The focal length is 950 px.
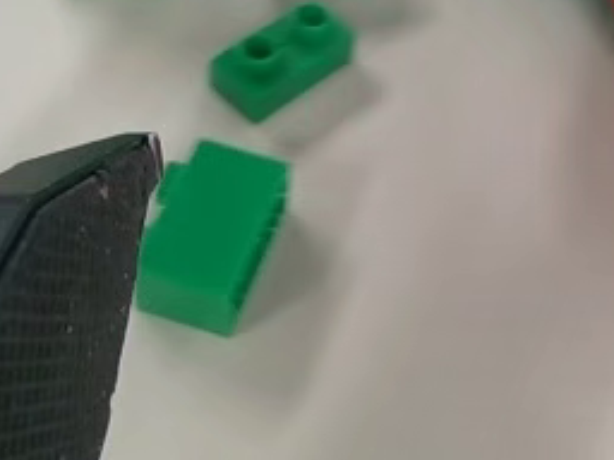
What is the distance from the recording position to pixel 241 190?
0.186m

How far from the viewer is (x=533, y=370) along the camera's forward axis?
0.615 feet

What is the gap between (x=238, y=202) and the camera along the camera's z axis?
18.4cm

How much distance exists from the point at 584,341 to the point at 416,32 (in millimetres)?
93

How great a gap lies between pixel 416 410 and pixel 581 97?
3.63 inches

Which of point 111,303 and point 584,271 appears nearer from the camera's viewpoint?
point 111,303

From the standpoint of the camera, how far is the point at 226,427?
181 millimetres

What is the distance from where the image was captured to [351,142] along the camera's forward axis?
22.1cm

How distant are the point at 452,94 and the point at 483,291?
0.055m

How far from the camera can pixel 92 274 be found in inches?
3.48

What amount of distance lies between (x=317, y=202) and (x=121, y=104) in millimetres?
51

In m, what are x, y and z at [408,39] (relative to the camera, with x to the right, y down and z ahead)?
(0.026, -0.049, 0.239)

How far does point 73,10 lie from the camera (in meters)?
0.238

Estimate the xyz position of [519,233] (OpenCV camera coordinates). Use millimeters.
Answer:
(46, 1, 206)

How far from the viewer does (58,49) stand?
9.08 inches

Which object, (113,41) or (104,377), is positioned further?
(113,41)

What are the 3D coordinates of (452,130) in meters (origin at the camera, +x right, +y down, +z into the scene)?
(0.034, -0.023, 0.222)

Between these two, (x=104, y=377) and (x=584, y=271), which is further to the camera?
(x=584, y=271)

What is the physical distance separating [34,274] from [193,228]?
4.12 inches

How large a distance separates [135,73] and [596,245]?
113 millimetres

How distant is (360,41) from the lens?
9.39 inches
